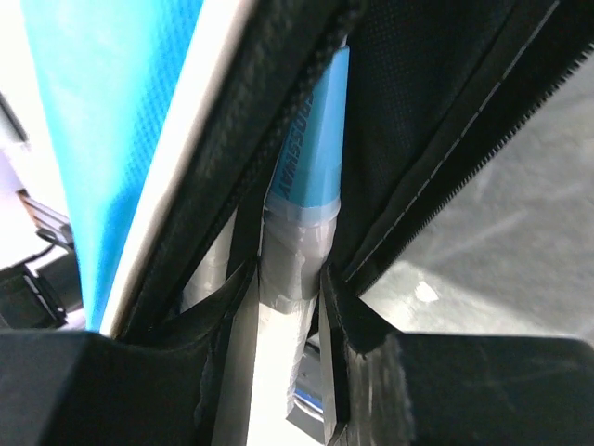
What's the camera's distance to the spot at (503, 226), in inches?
Roughly 4.6 inches.
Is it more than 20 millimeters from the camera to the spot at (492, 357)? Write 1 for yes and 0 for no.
1
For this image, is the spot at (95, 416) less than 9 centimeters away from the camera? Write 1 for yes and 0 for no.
1
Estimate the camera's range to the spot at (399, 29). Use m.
Maybe 0.106 meters.
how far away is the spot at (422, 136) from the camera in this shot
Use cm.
Looks like 12.0 centimeters.
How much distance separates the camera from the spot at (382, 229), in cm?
It's 14.7 centimeters away.
